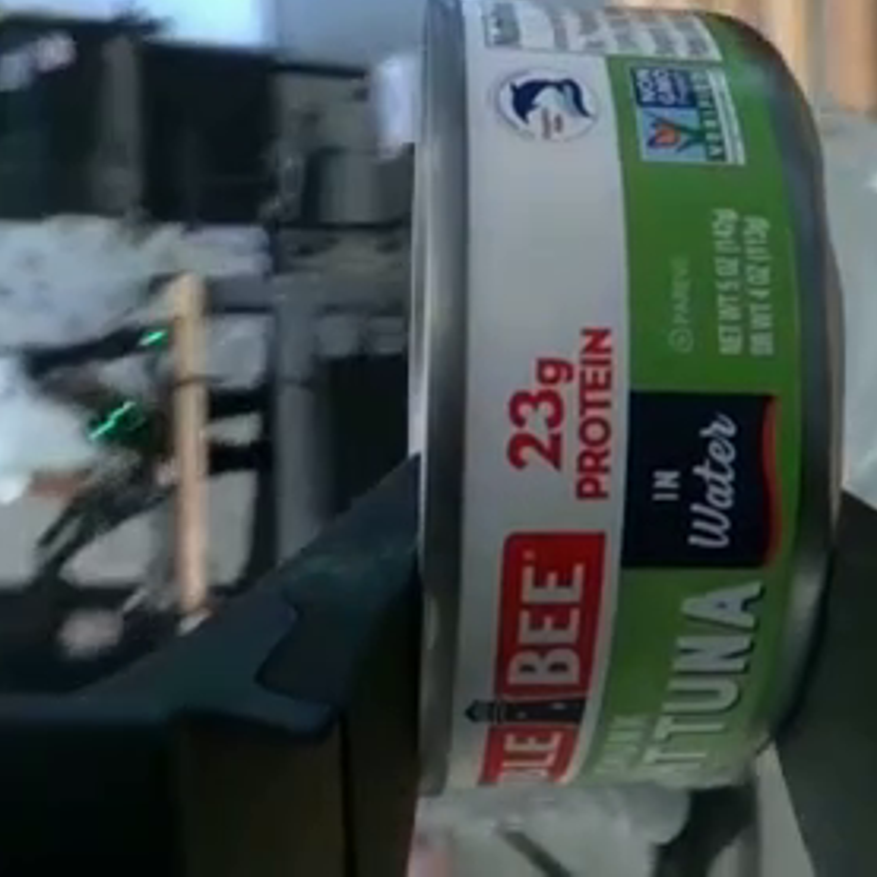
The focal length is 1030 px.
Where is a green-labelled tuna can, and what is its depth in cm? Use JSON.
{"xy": [631, 406], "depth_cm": 7.9}
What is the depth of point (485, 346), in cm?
7.8
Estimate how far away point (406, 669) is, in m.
0.064
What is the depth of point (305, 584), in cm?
7.1
